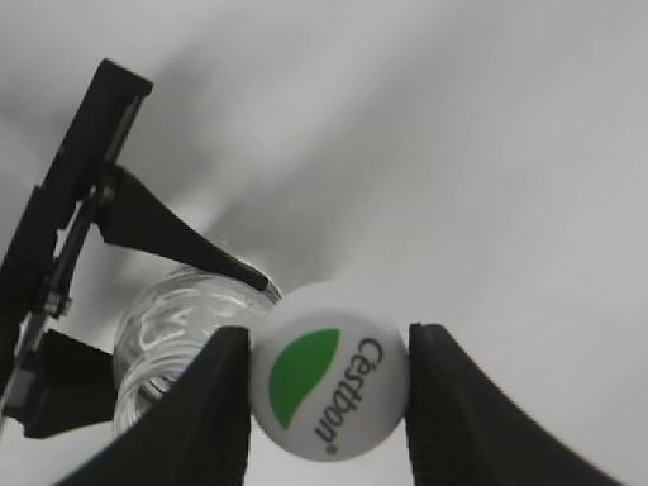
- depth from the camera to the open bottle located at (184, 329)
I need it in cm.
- I'd estimate 20.5 cm.
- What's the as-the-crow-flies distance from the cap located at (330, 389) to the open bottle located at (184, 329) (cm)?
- They're about 10.0 cm apart.
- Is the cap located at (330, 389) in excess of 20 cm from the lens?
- No
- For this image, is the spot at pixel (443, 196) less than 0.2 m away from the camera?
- No
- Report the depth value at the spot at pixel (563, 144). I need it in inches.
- The spot at pixel (563, 144) sits about 13.0 in away.
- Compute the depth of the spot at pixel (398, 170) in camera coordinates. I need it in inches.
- About 12.7 in.
